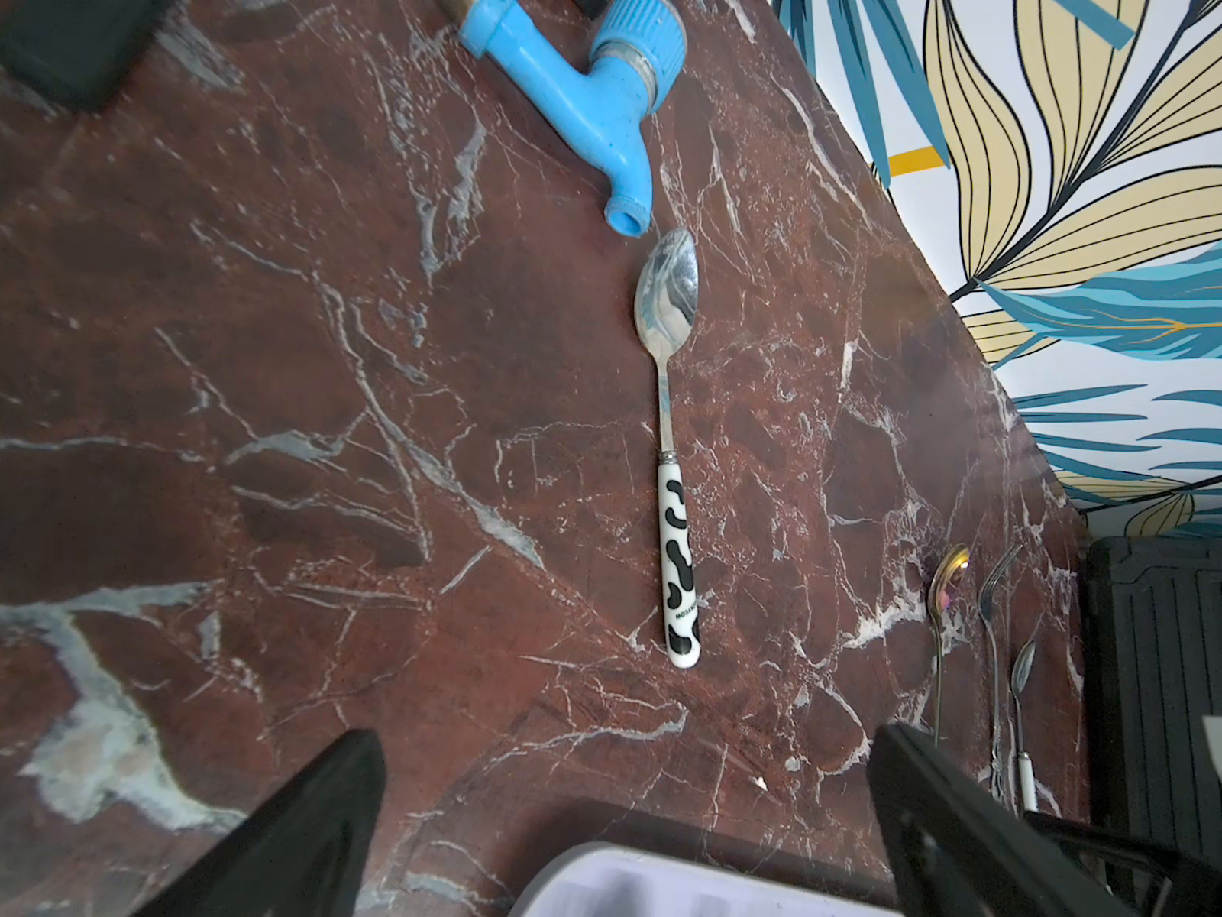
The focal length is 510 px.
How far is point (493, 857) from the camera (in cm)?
17.5
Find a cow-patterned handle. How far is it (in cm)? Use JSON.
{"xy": [680, 600], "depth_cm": 22.0}
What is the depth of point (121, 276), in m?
0.13
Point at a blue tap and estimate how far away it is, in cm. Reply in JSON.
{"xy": [593, 106], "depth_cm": 20.7}
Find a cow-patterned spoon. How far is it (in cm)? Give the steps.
Location: (664, 313)
Edge pixels: (665, 235), (669, 657)
Size in pixels = √((669 − 665)² + (657 − 235)²) = 422 px
True size ≈ 17.3 cm
Depth = focal length × true size / size in pixels = 510 × 17.3 / 422 = 20.9 cm
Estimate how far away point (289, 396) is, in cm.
15.3
